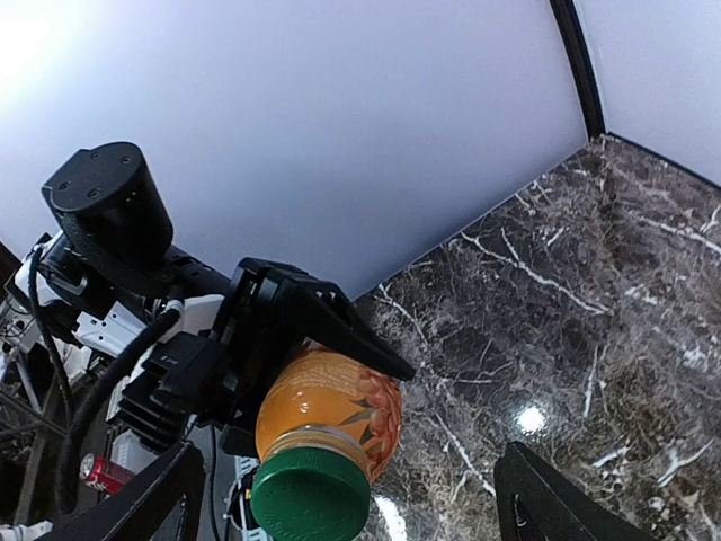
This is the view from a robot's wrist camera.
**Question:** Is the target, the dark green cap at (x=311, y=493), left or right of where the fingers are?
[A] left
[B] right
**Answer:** [A] left

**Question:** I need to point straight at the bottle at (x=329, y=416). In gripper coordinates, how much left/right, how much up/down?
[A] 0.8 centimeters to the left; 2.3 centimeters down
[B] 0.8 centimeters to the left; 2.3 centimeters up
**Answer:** [A] 0.8 centimeters to the left; 2.3 centimeters down

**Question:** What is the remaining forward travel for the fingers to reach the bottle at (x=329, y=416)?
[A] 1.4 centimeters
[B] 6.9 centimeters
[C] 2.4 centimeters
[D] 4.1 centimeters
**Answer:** [D] 4.1 centimeters

